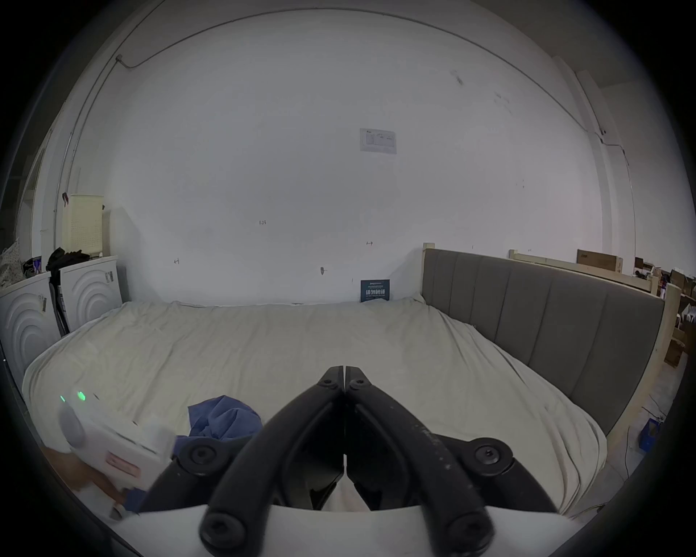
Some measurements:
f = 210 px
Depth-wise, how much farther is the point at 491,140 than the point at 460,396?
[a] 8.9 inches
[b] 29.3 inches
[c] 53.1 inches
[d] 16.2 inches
b
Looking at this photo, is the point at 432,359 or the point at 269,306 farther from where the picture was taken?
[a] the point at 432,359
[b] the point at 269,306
b
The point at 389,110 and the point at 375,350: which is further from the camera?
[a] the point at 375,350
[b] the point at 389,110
b
